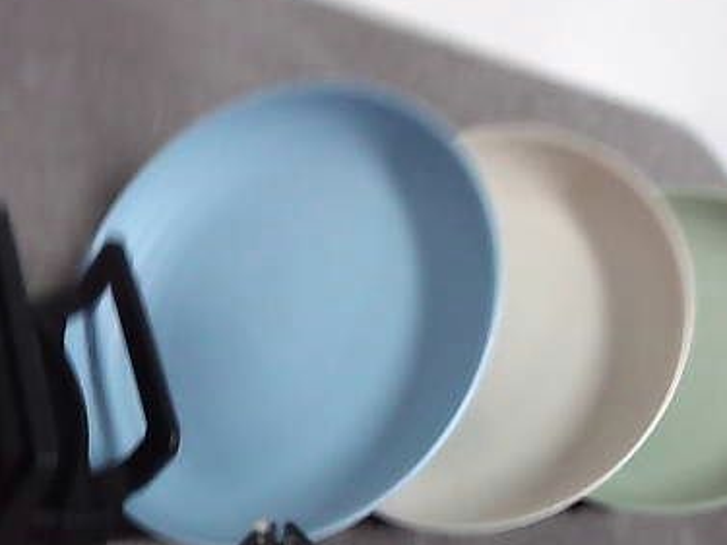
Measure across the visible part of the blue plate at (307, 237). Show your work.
Actual size ~ 19.2 cm
Opposite edges: (270, 91), (333, 529)
Size in the image = sqrt((333 - 270)**2 + (529 - 91)**2) = 443 px
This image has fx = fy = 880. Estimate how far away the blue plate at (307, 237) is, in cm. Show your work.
Distance = focal length * actual size / size in the image = 880 * 19.2 / 443 = 38.1 cm
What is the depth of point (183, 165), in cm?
40.9
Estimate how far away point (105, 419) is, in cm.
38.9
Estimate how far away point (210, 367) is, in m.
0.39
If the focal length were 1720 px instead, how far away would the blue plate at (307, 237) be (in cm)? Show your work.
Distance = focal length * actual size / size in the image = 1720 * 19.2 / 443 = 74.5 cm
